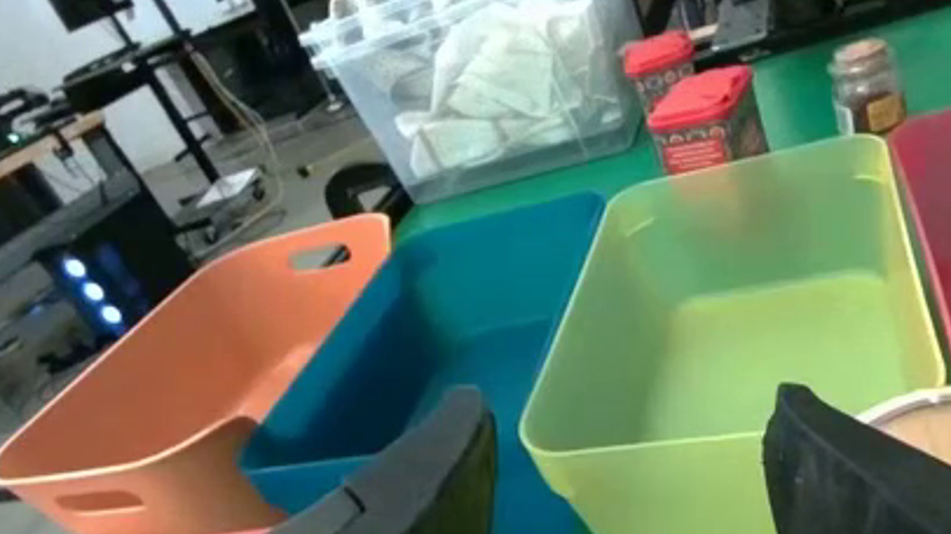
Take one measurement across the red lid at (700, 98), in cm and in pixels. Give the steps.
True size ≈ 5.8 cm
Edge pixels: (651, 111), (746, 87)
Apparent size = √((746 − 651)² + (111 − 87)²) = 98 px
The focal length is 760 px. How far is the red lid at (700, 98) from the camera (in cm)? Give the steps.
Depth = focal length × true size / apparent size = 760 × 5.8 / 98 = 45.0 cm
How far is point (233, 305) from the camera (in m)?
0.521
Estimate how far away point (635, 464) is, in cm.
25.0
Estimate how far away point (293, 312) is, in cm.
53.5
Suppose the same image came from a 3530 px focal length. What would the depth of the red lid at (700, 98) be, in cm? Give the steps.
Depth = focal length × true size / apparent size = 3530 × 5.8 / 98 = 208.9 cm
